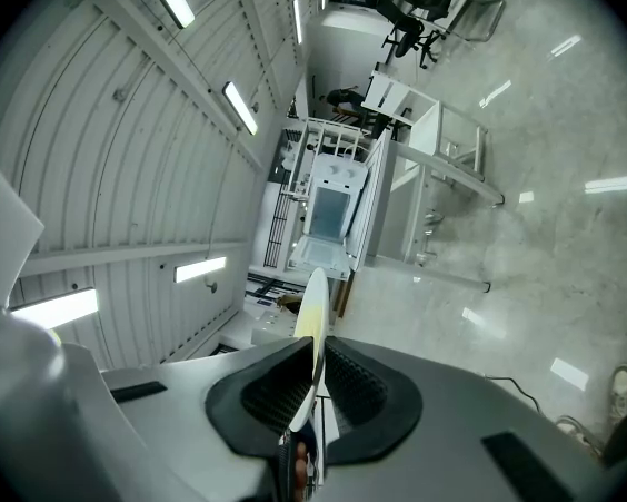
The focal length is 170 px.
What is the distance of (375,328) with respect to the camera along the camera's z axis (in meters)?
1.86

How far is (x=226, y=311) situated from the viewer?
3732 mm

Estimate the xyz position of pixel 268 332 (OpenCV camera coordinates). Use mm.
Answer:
(-884, 1575, 3009)

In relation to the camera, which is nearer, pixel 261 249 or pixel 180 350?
pixel 180 350

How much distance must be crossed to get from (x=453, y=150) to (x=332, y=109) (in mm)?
3573

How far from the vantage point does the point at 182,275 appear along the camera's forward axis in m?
1.77

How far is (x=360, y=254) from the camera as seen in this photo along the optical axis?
0.58m

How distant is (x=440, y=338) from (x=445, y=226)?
2.656 feet

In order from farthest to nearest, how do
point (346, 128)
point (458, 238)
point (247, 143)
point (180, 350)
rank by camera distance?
point (346, 128) → point (247, 143) → point (180, 350) → point (458, 238)

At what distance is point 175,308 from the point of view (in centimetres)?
209.3

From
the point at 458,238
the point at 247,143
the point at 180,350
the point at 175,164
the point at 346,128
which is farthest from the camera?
the point at 346,128

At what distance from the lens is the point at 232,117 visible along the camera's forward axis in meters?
2.23

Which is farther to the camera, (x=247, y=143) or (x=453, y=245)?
(x=247, y=143)

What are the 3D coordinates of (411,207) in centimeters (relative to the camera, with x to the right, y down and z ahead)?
(41.7, -18.8, 64.3)

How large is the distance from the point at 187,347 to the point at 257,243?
277.0cm

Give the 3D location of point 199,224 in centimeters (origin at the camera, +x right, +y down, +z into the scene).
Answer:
(-180.6, -43.5, 237.2)

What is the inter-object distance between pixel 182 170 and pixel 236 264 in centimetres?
250.1

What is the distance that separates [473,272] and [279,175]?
13.593 feet

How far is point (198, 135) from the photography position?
178.2cm

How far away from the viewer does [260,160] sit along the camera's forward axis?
12.017 feet

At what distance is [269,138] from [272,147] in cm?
23.8

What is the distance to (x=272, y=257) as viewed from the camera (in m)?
4.15

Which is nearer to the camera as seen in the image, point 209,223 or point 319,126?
point 209,223
